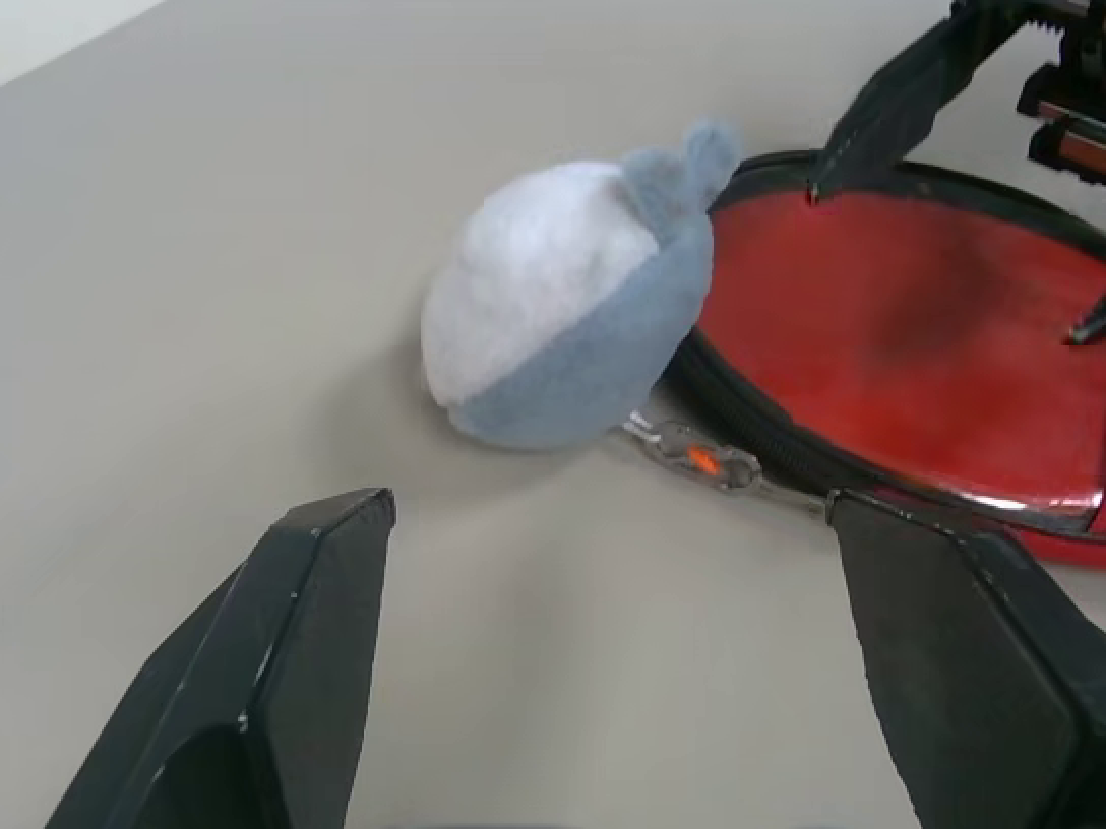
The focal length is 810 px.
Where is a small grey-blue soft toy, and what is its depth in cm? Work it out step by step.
Location: (570, 291)
Endpoints: (482, 438), (653, 150)
Span in pixels = √((653 − 482)² + (438 − 150)²) = 335 px
Actual span ≈ 8.1 cm
Distance from the camera = focal length × actual span / span in pixels = 810 × 8.1 / 335 = 19.6 cm
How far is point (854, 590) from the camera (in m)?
0.100
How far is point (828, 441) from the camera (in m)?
0.212
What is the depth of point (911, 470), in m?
0.212
